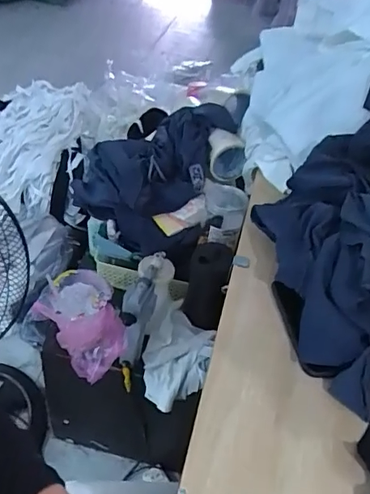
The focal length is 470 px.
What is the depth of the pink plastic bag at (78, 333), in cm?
93.6
